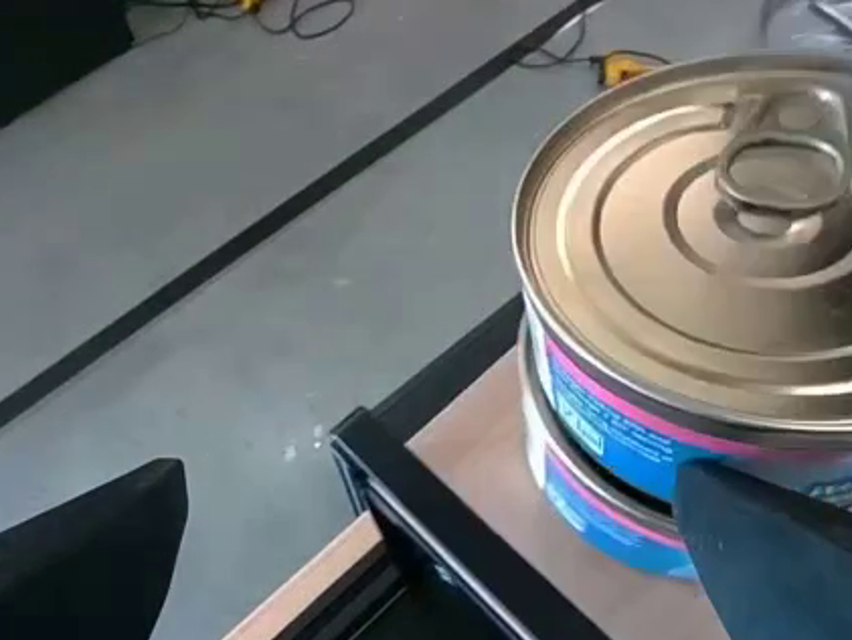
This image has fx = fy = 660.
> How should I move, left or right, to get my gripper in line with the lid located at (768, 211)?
right
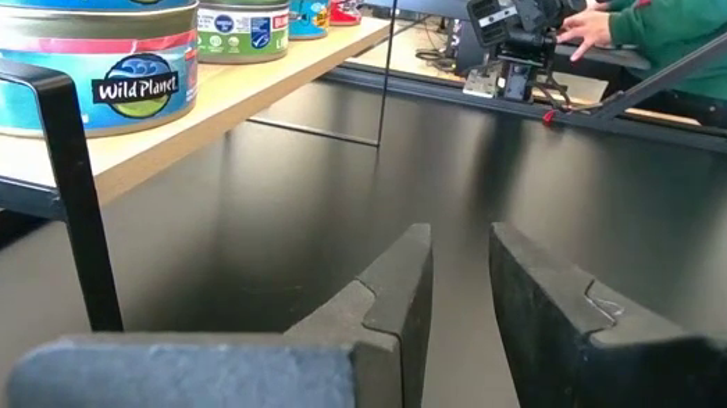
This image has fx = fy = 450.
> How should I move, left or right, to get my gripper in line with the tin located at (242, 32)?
left
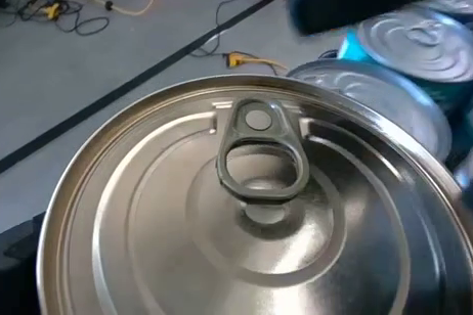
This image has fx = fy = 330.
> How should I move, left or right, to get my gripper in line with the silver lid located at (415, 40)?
right
